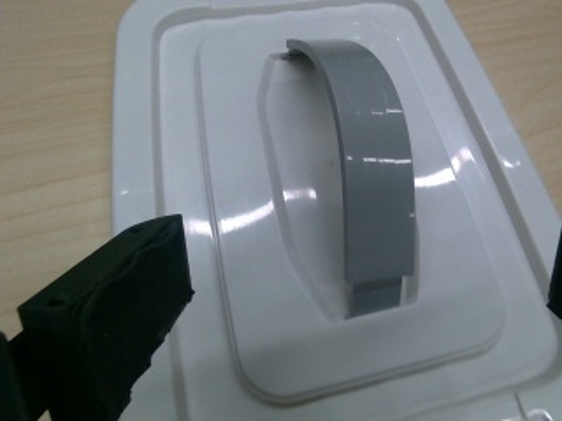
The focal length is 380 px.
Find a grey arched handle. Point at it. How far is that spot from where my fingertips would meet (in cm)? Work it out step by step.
Where the fingertips would meet: pixel (369, 235), depth: about 11.4 cm
Grey arched handle: pixel (371, 165), depth: about 11.9 cm
Forward = object depth - fingertip depth = 11.9 - 11.4 = 0.5 cm
Right of the fingertips: about 0.1 cm
Down from the fingertips: about -2.2 cm
Total distance = sqrt(forward^2 + right^2 + down^2) = sqrt(0.5^2 + 0.1^2 + (-2.2)^2) = 2.3 cm
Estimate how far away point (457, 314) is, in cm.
13.5
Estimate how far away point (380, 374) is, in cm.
12.6
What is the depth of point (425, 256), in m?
0.14
